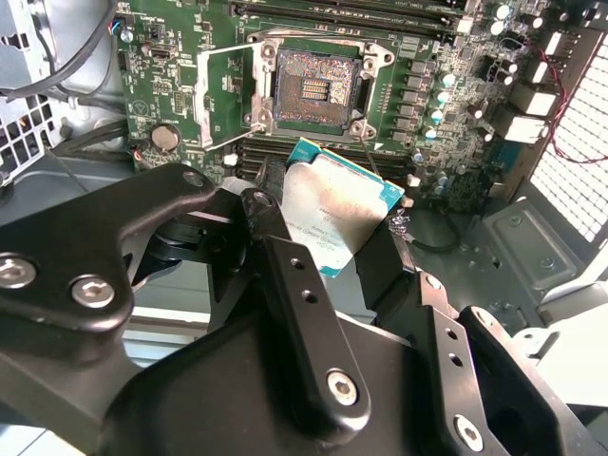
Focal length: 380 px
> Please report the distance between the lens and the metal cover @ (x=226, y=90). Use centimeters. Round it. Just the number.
28
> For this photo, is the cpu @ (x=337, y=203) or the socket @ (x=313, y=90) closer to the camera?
cpu
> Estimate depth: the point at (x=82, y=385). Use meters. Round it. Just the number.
0.06
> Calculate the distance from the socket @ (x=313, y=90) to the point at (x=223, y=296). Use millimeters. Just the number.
210
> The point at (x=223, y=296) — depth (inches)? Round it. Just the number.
4
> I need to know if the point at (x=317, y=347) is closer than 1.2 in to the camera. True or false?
false
